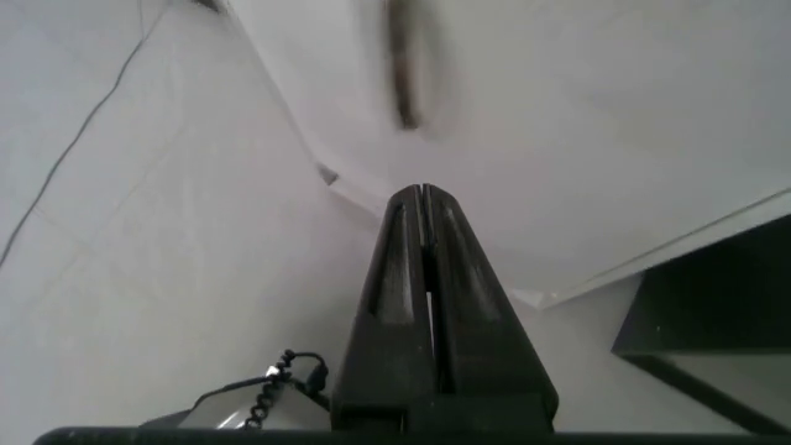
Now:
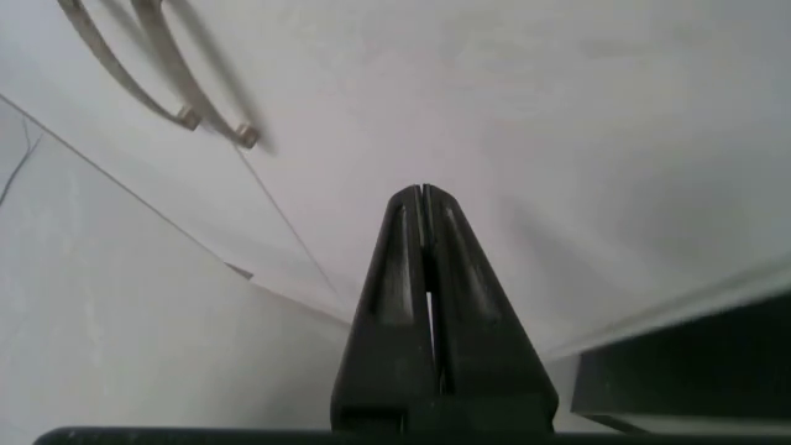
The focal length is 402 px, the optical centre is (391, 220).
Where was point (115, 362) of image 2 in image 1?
[209, 239]
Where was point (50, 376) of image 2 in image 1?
[155, 241]
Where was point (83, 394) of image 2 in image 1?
[181, 261]
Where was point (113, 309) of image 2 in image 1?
[209, 194]
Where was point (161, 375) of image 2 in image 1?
[247, 256]
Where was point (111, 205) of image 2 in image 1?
[212, 102]
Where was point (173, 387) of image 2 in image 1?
[257, 268]
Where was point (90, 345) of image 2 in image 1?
[189, 221]
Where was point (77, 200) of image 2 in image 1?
[182, 94]
